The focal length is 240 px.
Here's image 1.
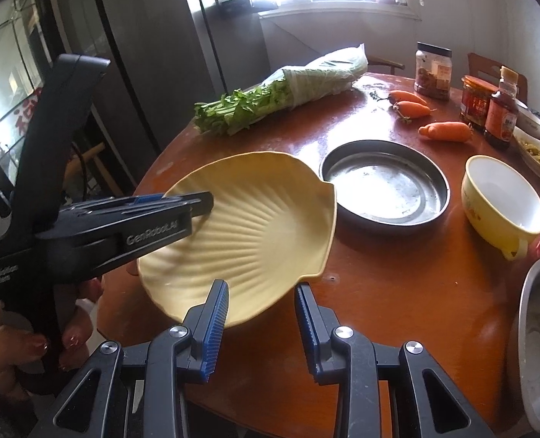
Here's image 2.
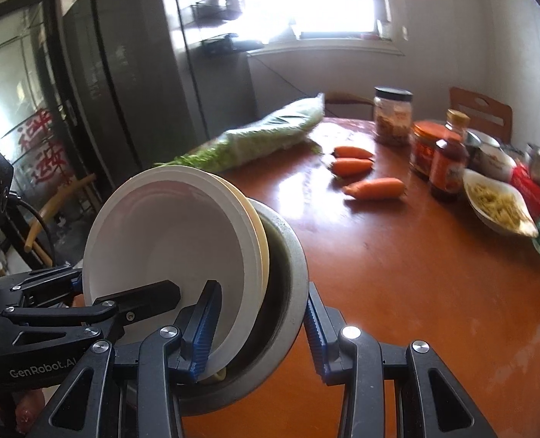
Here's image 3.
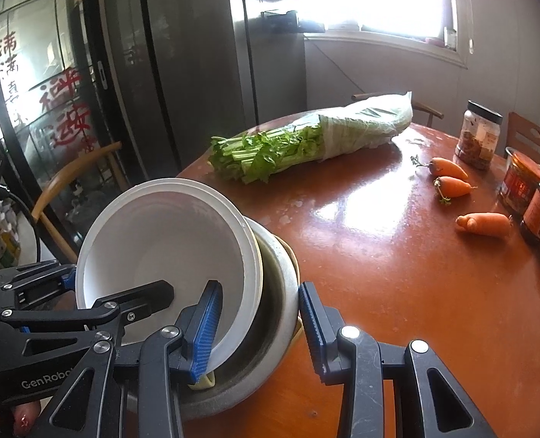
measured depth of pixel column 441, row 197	27.6 centimetres.
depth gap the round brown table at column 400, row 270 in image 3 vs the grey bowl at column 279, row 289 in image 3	9.8 centimetres.
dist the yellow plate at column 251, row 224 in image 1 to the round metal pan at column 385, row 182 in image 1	15.8 centimetres.
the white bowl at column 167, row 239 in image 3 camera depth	14.0 centimetres.
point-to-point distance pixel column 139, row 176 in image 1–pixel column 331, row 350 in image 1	167.2 centimetres.
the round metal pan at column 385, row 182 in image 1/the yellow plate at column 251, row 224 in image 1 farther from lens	The round metal pan.
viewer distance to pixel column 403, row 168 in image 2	42.4 centimetres.
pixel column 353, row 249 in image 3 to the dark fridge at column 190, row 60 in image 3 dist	92.8 centimetres.
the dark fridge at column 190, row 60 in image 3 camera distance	74.6 centimetres.
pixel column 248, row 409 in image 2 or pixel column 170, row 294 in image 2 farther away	Pixel column 248, row 409 in image 2.
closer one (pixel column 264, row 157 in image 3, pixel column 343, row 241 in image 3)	Pixel column 343, row 241 in image 3.
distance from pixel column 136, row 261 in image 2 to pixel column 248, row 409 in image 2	15.4 centimetres.
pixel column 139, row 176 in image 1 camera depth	143.1 centimetres.
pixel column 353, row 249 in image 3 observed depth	23.3 centimetres.
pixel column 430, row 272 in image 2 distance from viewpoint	23.4 centimetres.
